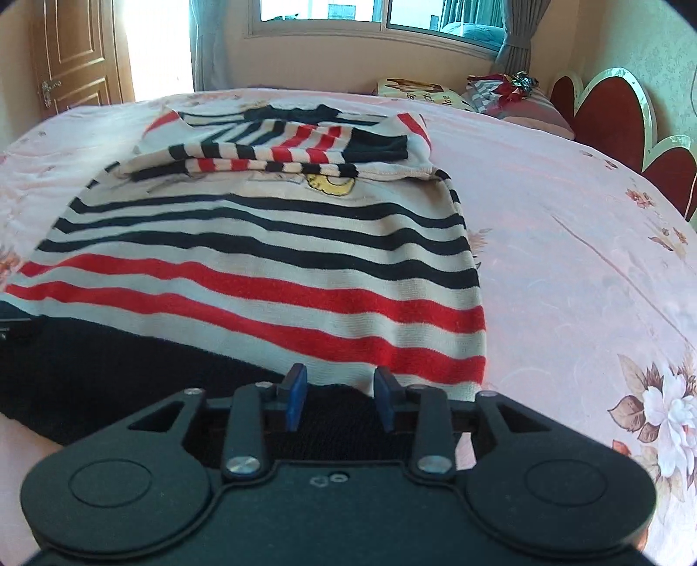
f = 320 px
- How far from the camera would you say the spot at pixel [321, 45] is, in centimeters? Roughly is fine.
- Estimated at 156 cm.
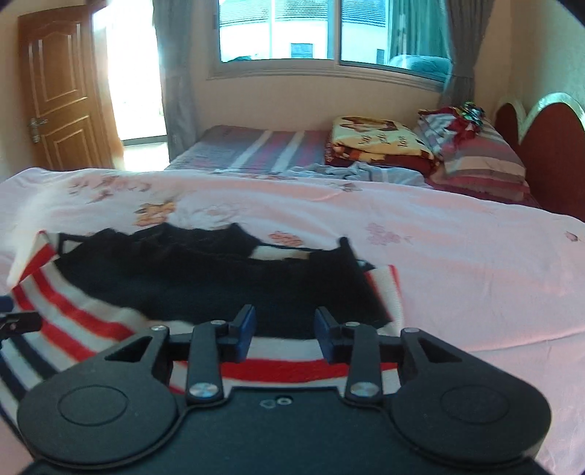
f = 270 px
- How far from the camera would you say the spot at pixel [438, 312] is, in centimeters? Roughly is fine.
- Estimated at 22 cm.
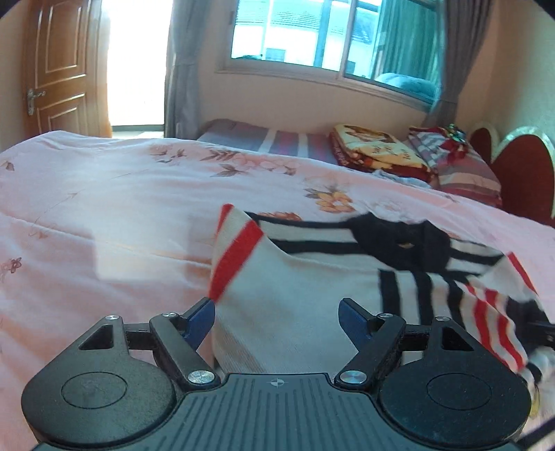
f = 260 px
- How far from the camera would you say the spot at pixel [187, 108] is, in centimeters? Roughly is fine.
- Estimated at 157 cm.
